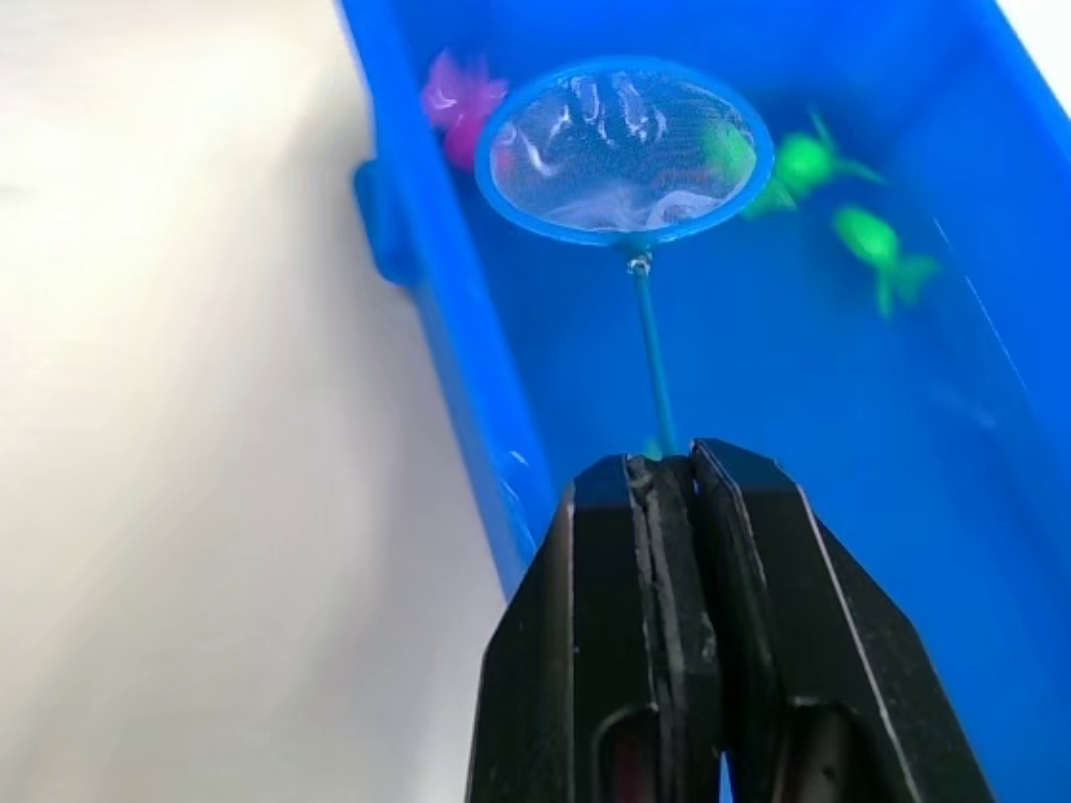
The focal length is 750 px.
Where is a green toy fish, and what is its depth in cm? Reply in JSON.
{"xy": [865, 232], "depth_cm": 25.3}
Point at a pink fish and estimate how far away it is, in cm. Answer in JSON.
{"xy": [461, 96], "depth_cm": 21.0}
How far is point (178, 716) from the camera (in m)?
0.17
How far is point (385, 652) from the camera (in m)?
0.18
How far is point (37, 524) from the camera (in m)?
0.17
